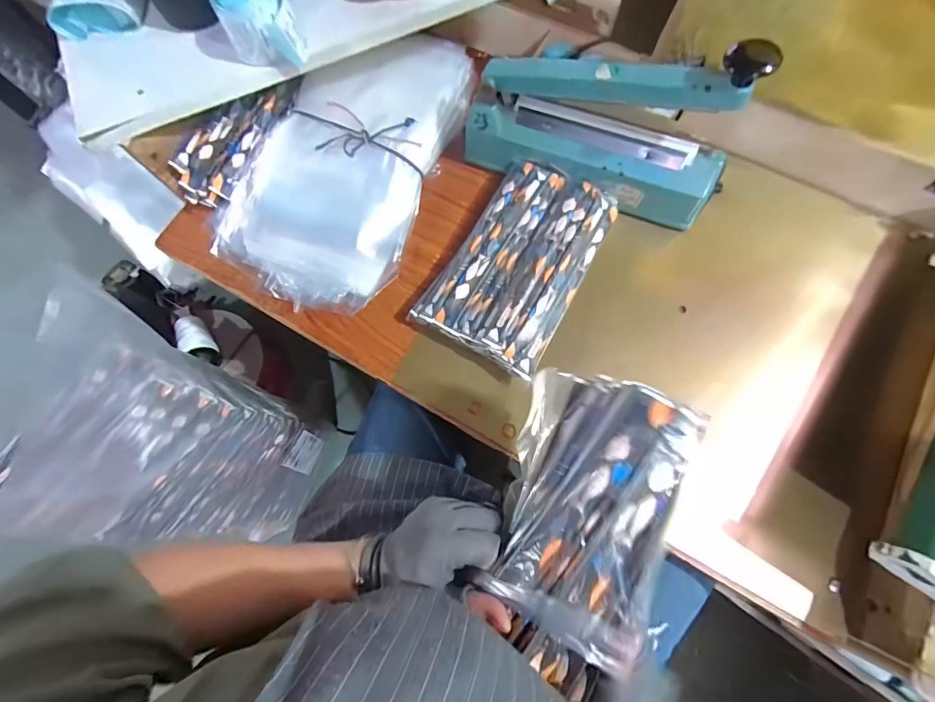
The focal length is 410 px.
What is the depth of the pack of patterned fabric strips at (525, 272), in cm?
49.5
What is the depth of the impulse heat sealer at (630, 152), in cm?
45.8
